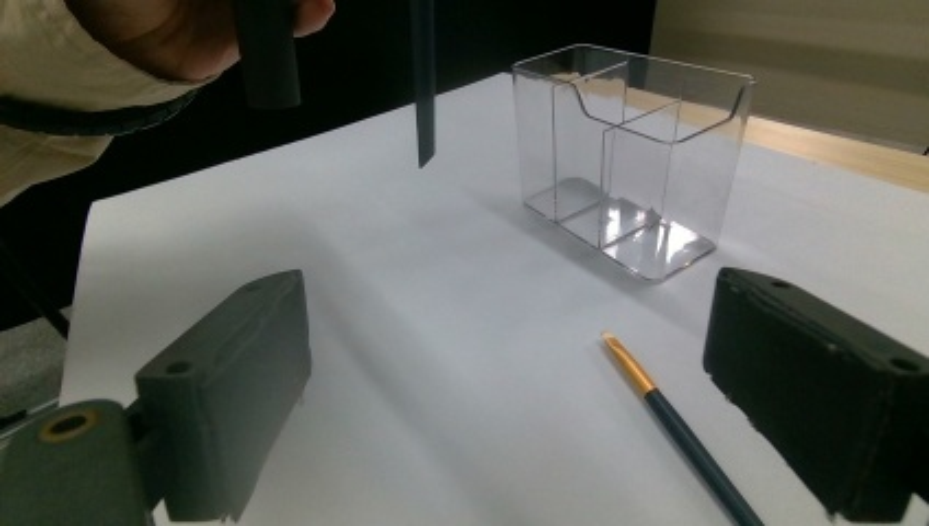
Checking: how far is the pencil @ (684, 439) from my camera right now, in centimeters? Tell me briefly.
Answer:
The camera sees the pencil @ (684, 439) at a depth of 18.7 centimeters.
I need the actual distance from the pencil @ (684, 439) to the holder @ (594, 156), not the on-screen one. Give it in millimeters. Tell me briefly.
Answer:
The actual distance between the pencil @ (684, 439) and the holder @ (594, 156) is close to 149 millimeters.
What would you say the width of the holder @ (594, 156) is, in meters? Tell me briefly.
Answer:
In reality, the holder @ (594, 156) is 0.127 meters wide.
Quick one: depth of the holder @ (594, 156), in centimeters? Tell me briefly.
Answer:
The estimated depth of the holder @ (594, 156) from the camera is 26.2 centimeters.
